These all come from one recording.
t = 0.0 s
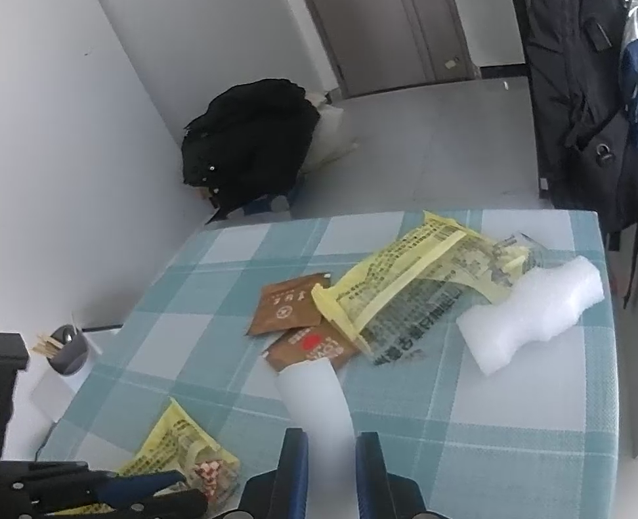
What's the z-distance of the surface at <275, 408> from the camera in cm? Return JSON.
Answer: {"value_cm": 25.3}
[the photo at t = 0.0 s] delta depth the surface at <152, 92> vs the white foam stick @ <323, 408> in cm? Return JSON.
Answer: {"value_cm": 114.6}
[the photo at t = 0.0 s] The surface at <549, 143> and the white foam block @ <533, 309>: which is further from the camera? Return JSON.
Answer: {"value": "surface at <549, 143>"}
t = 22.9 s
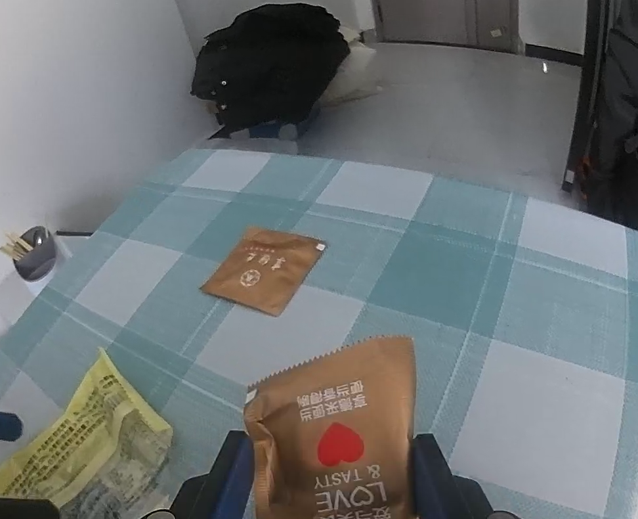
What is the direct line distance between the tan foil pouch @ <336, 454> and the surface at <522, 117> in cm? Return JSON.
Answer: {"value_cm": 152.2}
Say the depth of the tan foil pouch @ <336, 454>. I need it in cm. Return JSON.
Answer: {"value_cm": 10.7}
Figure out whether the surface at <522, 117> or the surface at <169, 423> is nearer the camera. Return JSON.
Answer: {"value": "surface at <169, 423>"}
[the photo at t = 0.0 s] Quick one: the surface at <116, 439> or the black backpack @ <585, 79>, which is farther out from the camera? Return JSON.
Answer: {"value": "black backpack @ <585, 79>"}
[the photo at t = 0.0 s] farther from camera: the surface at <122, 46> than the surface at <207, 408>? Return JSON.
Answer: {"value": true}
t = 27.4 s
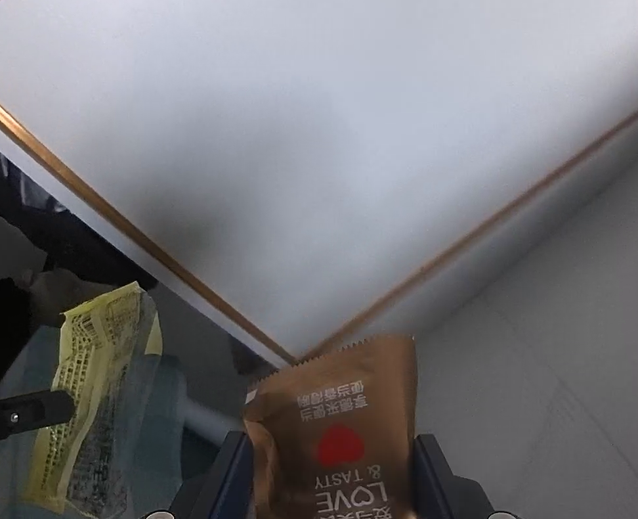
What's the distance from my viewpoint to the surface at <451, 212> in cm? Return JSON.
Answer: {"value_cm": 49.7}
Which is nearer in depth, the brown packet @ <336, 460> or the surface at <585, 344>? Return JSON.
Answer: {"value": "brown packet @ <336, 460>"}
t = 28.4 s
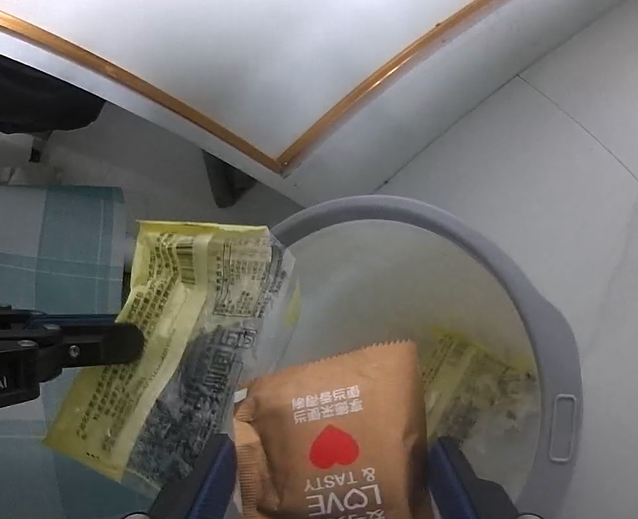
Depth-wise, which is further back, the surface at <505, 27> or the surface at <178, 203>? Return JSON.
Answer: {"value": "surface at <178, 203>"}
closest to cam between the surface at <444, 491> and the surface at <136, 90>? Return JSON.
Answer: {"value": "surface at <444, 491>"}
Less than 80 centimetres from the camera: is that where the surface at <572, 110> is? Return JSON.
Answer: {"value": true}
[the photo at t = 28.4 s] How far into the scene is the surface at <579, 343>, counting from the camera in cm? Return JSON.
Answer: {"value_cm": 30.2}
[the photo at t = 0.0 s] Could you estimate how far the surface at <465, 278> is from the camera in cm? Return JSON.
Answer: {"value_cm": 25.9}
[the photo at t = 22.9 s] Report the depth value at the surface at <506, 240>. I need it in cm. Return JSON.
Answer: {"value_cm": 23.8}
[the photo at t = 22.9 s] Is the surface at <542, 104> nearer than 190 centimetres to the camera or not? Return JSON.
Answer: {"value": true}
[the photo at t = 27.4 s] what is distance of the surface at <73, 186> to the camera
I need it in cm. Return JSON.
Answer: {"value_cm": 31.0}
